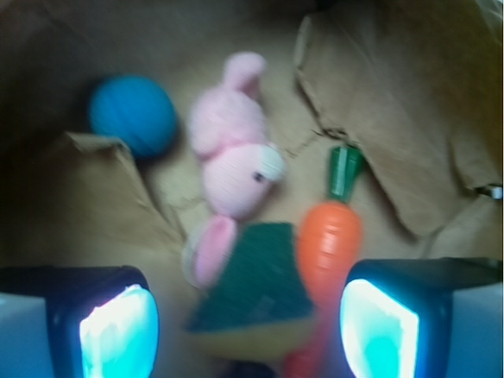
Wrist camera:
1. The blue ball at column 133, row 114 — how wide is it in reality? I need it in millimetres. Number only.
41
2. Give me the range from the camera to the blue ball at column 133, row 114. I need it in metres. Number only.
0.113
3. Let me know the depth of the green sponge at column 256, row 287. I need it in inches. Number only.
3.7
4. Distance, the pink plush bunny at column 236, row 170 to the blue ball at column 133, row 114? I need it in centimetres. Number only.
5.2
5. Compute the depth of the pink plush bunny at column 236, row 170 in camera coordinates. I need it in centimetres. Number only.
11.2
